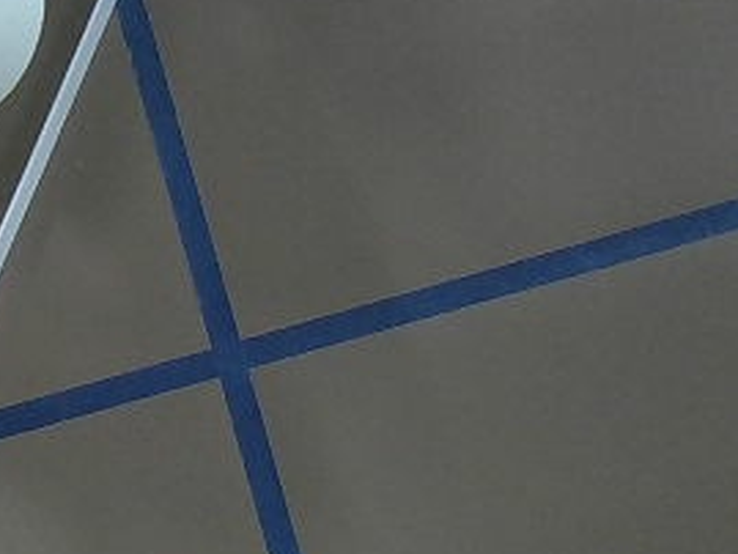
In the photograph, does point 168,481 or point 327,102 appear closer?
point 168,481

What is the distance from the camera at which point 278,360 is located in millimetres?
421

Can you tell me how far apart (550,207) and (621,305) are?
0.131ft

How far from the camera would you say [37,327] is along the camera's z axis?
0.421m

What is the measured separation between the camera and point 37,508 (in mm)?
407

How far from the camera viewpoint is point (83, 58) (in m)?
0.441

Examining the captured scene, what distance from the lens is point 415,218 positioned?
434 millimetres

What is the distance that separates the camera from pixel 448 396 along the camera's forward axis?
1.379 ft

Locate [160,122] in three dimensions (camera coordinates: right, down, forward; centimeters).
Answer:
(-7.1, -5.3, 43.9)

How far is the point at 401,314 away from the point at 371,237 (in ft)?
0.091

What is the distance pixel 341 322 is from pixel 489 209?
0.201 ft

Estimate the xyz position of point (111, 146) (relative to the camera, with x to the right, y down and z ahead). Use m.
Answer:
(-0.088, -0.045, 0.436)

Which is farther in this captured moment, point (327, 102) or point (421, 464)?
point (327, 102)

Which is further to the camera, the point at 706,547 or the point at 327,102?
the point at 327,102

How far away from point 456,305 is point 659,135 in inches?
3.42

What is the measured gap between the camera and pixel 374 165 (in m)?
0.438

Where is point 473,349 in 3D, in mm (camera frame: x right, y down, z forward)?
(34, 24, 424)

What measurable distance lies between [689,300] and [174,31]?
0.636 ft

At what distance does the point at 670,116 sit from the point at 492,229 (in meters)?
0.069

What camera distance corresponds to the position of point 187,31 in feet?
1.466

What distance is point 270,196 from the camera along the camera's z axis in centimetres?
43.4
